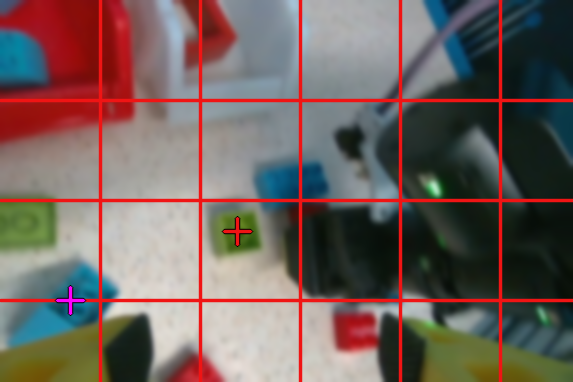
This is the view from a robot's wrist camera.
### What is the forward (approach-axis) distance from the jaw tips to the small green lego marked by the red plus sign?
181 mm.

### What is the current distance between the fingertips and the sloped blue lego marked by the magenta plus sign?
171 mm.

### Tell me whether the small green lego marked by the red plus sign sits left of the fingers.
Yes.

